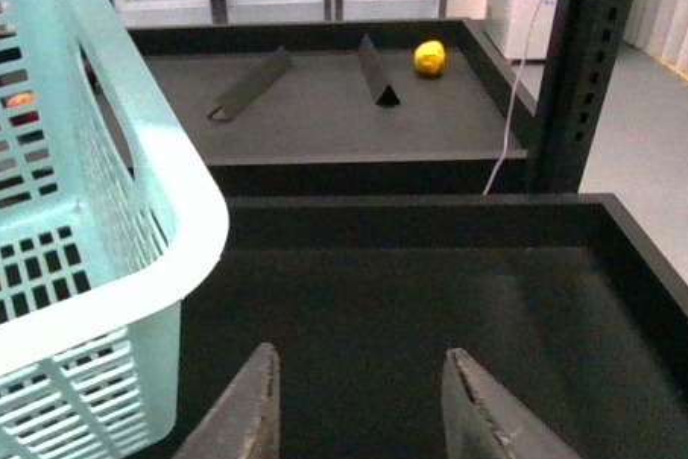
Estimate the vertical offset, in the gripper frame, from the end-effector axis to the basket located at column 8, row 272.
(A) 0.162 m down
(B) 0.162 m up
(A) 0.162 m down
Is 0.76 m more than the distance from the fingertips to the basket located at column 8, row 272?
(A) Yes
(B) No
(A) Yes
